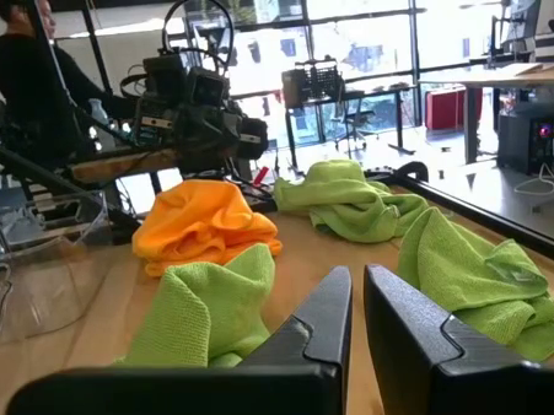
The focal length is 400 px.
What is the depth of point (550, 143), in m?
3.262
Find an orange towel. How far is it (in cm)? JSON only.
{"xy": [202, 226], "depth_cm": 54.0}
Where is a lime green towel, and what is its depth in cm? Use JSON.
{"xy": [202, 330], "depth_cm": 24.3}
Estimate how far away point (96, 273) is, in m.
0.594
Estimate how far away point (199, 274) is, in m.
0.294
